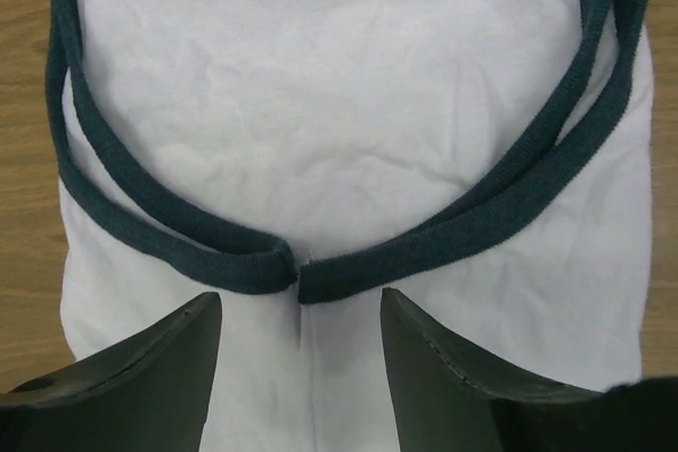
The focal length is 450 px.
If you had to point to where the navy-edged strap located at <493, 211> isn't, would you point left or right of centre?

Left

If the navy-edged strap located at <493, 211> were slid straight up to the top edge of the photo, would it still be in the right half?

Yes

